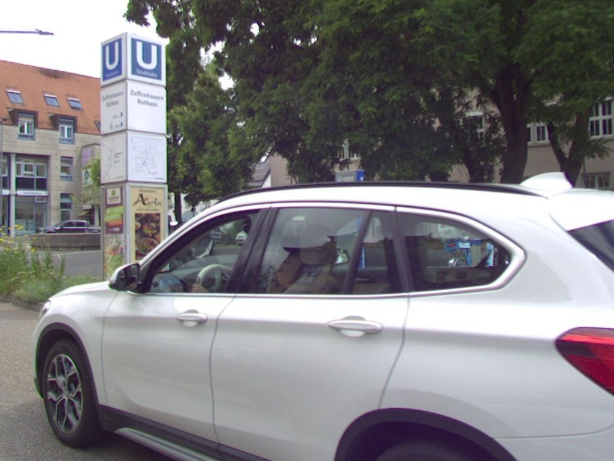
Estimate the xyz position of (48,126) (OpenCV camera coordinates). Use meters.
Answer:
(-23.89, -9.34, 53.42)

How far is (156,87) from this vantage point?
910 cm

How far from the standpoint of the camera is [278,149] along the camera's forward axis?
14.4 metres

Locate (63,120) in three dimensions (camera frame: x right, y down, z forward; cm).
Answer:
(-2272, -992, 5410)

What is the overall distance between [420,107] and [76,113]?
5139cm

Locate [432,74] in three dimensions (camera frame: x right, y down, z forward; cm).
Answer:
(280, -341, 1340)

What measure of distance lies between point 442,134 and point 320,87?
305cm

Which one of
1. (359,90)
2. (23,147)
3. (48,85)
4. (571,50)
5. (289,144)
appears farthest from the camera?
(48,85)

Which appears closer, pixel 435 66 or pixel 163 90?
pixel 163 90

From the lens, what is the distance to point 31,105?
178 feet

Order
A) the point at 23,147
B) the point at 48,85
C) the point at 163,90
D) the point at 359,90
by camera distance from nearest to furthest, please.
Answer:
the point at 163,90, the point at 359,90, the point at 23,147, the point at 48,85

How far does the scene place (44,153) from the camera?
5236cm

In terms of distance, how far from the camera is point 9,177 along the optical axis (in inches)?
1990

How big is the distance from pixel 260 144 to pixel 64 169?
164ft

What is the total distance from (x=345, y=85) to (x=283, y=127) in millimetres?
2055

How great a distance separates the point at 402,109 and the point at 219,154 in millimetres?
5608

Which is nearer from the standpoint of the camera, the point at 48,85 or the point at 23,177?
the point at 23,177

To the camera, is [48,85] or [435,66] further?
[48,85]

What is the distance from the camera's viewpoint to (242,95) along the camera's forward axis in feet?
50.9

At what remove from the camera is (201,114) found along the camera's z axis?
18.2 meters

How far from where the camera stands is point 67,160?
5441 cm

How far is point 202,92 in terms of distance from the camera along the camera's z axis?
1839 centimetres

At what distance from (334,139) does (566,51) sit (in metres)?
4.83
